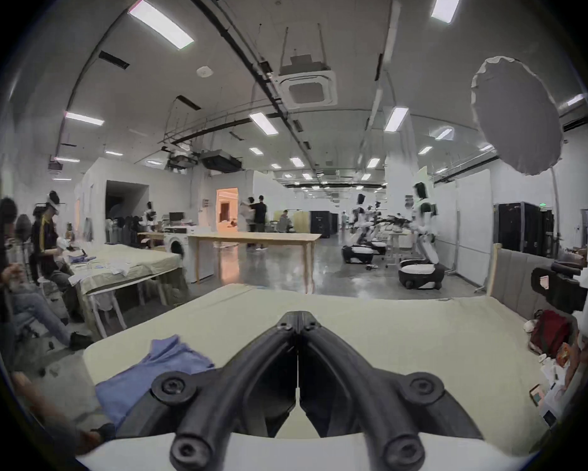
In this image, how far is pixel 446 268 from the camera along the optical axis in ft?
8.948

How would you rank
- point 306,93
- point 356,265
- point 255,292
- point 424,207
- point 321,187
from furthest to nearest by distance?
1. point 321,187
2. point 356,265
3. point 306,93
4. point 424,207
5. point 255,292

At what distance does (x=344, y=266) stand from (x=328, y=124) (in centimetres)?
611.8

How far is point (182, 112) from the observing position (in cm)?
504.8

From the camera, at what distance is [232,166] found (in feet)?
22.401

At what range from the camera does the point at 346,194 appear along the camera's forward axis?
813.5cm

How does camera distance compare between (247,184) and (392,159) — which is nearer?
(392,159)

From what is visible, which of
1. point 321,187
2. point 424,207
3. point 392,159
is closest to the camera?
point 424,207

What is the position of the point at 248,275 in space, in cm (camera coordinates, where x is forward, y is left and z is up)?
(315.9, 82.4, -72.8)

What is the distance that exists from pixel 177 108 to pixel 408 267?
8.391m

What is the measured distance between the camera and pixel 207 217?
7.685 metres

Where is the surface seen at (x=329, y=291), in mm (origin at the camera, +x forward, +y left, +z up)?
(2399, -501, -785)

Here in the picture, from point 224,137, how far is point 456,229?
9.370 metres

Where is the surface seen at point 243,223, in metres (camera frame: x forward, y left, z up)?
(7.379, 2.146, 0.485)

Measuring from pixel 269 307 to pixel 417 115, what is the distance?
26.557 ft

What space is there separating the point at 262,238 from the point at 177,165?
712.1cm

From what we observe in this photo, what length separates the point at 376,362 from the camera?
1.570 feet

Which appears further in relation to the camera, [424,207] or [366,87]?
[366,87]

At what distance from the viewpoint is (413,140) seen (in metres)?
4.770

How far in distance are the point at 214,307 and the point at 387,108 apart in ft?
24.037

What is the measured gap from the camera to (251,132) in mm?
7383

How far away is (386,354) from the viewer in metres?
0.509

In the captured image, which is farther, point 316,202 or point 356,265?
point 316,202
